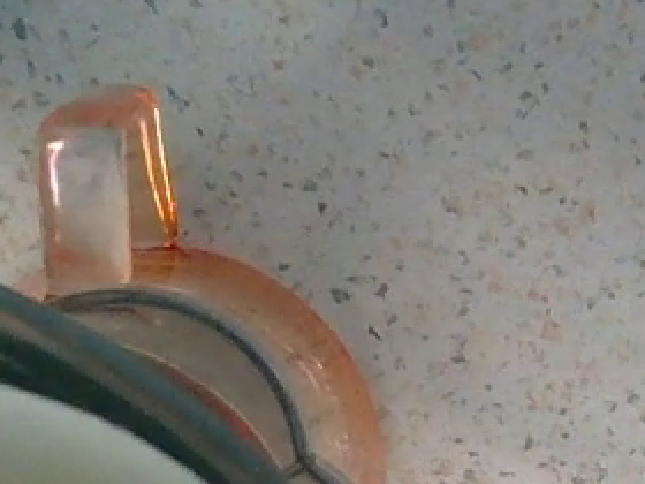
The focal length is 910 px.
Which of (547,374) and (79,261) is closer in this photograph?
(79,261)

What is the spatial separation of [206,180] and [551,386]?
9.5cm

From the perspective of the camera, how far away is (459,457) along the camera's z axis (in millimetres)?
213

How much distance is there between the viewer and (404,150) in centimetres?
21.4

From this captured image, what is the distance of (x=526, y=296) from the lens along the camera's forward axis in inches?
8.41

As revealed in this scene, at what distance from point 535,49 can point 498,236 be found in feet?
0.145

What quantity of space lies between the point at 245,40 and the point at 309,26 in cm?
1.5

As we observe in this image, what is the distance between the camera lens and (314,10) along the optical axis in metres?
0.214

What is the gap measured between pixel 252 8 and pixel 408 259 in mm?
69

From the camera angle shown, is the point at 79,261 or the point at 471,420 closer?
the point at 79,261

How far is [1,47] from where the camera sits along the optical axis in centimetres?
21.3

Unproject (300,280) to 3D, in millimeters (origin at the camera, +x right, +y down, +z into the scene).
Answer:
(-5, 9, 213)

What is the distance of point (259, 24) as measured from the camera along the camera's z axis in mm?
214

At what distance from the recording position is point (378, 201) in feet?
0.701

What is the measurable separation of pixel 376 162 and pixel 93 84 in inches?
2.71

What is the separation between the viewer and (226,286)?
0.203m

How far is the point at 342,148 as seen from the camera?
214 millimetres

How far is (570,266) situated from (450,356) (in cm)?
3.5

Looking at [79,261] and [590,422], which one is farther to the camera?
[590,422]

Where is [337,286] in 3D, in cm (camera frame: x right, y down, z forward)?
(0.3, 1.1, 21.3)

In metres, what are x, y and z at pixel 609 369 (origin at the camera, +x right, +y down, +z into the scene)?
(0.068, 0.031, 0.214)
